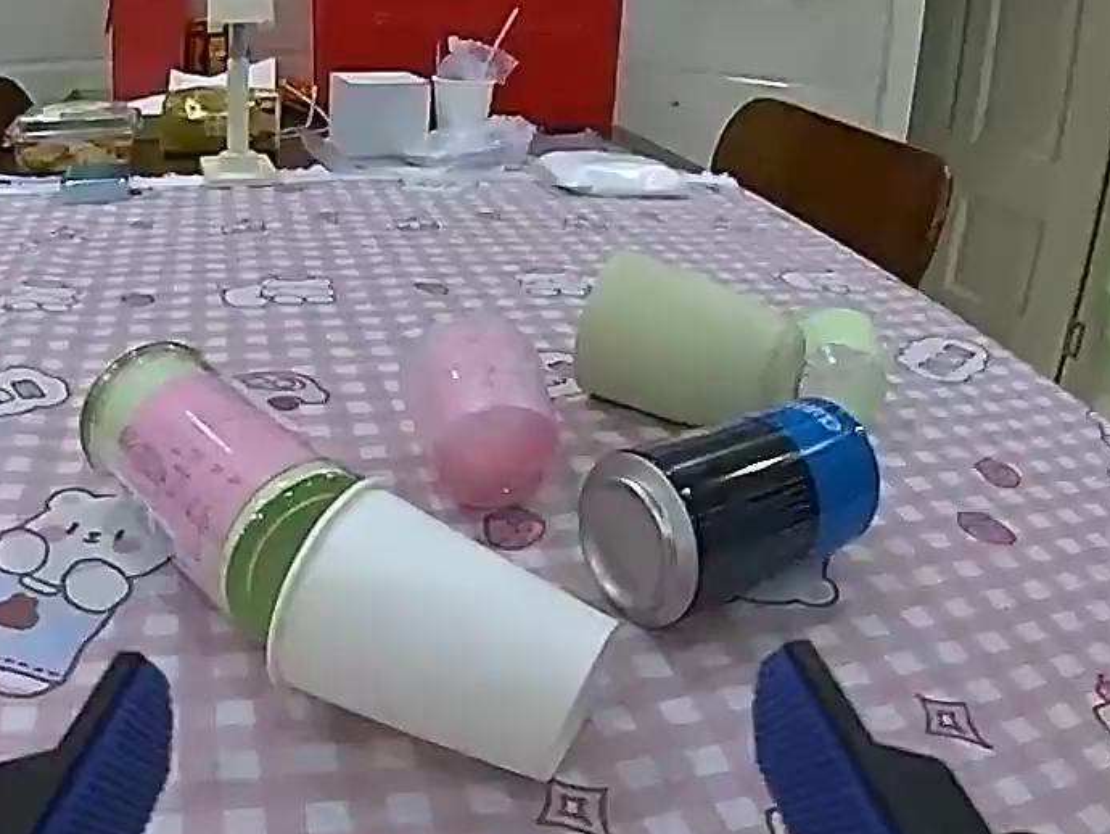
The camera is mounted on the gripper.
Poking the pink-and-green can at (217, 477) so it drifts toward the blue-black can at (732, 509): left or right side, as the camera sees it? Left.
If someone behind the camera can't find the blue-black can at (732, 509), should I say check to the right or left of the pink-and-green can at (217, 477)? Right.
